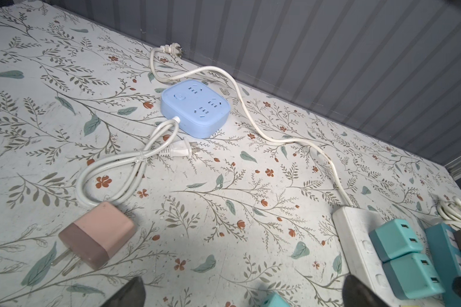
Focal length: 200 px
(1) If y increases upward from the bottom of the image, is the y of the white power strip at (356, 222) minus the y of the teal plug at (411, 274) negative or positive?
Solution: positive
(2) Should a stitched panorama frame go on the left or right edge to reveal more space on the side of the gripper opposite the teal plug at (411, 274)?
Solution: left
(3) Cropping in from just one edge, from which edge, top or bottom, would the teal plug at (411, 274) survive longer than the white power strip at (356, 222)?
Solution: top
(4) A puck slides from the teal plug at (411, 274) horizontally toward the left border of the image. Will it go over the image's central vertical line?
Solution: yes
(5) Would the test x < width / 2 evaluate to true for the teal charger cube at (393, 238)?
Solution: no
